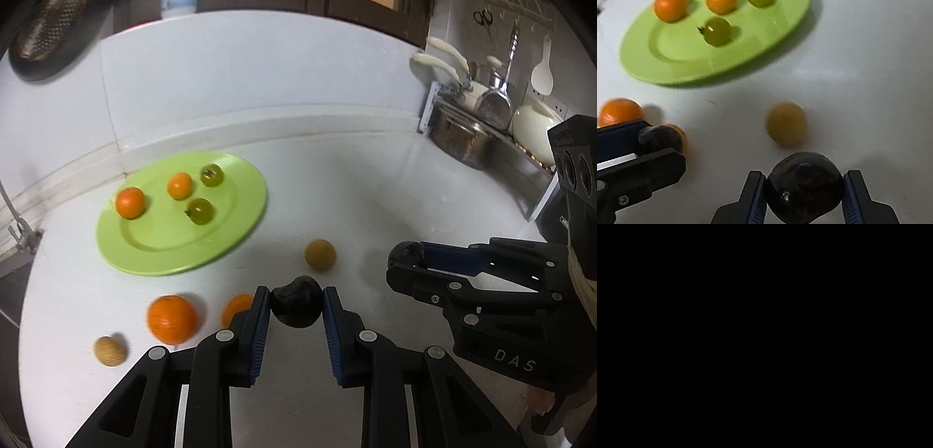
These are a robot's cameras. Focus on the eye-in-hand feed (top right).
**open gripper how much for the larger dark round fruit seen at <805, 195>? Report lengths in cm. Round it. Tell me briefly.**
Best guess: 3 cm.

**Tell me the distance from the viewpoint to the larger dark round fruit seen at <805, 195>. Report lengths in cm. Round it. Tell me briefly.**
Maybe 11 cm.

